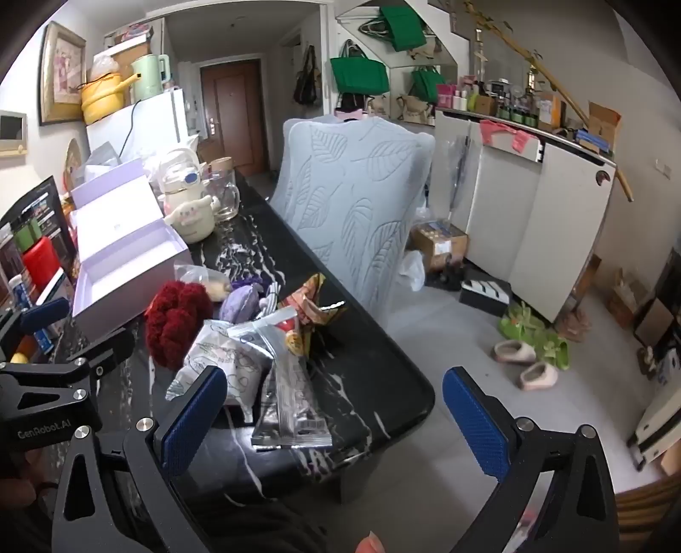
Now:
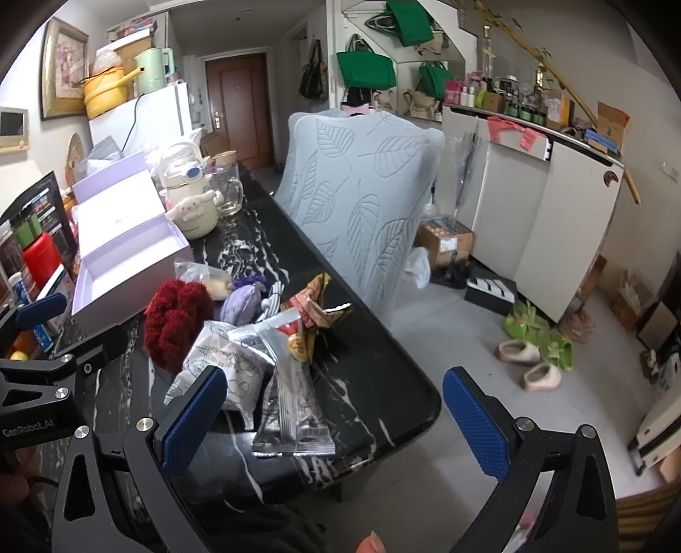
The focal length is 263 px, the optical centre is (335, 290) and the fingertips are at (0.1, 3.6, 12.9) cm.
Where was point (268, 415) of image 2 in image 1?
[267, 408]
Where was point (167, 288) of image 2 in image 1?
[168, 289]
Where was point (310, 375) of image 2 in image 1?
[307, 370]
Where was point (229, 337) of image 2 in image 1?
[228, 334]
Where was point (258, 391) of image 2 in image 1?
[257, 386]
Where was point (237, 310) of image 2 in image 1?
[236, 309]
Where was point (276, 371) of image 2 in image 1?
[274, 365]
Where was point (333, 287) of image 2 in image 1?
[329, 287]
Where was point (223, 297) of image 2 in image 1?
[221, 298]
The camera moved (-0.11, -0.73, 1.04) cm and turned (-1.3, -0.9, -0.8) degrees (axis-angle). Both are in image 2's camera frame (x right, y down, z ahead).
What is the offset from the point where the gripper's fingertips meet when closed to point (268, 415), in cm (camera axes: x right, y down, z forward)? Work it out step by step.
Same point in image 1: (267, 408)
Lens distortion: too large to triangulate
Estimated depth ≈ 17.9 cm
Right of the camera ≈ -5.0 cm
Down from the camera ≈ 9.5 cm
Offset = (right, down, depth) - fingertips = (-5.0, 9.5, 17.9) - (0.1, 3.6, 12.9) = (-5.1, 5.9, 5.0) cm
Between the fingers? no
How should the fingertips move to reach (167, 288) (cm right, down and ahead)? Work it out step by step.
Same point in image 1: (168, 289)
Lens distortion: too large to triangulate
Estimated depth ≈ 23.1 cm
Right of the camera ≈ -17.3 cm
Down from the camera ≈ -0.2 cm
Offset = (right, down, depth) - fingertips = (-17.3, -0.2, 23.1) - (0.1, 3.6, 12.9) = (-17.4, -3.8, 10.2) cm
Between the fingers? no
